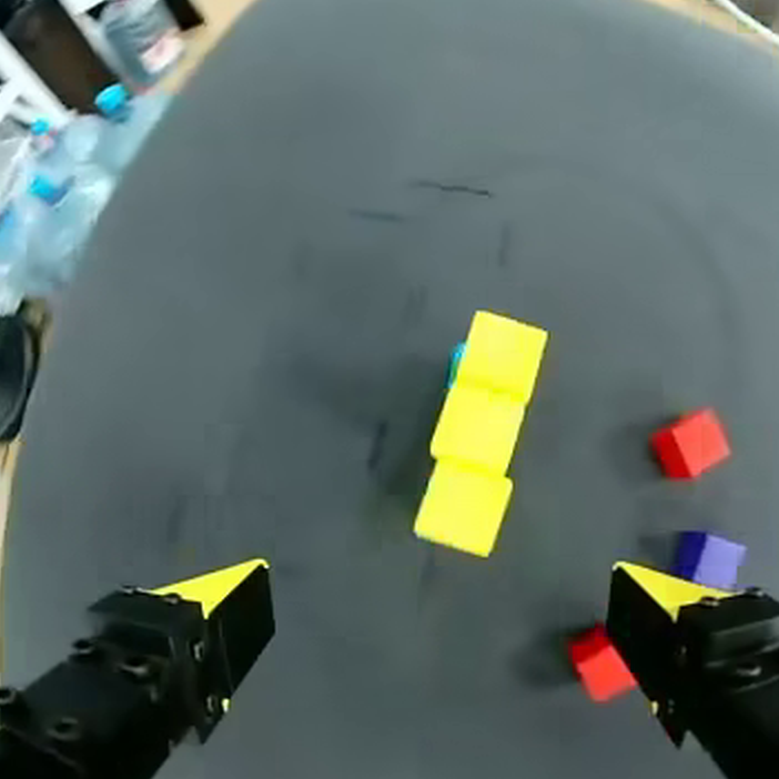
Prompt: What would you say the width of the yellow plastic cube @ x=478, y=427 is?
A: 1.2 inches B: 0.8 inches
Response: A: 1.2 inches

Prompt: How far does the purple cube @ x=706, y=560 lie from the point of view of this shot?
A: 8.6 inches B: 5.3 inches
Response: A: 8.6 inches

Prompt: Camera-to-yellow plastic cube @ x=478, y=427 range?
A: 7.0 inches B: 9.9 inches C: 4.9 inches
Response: A: 7.0 inches

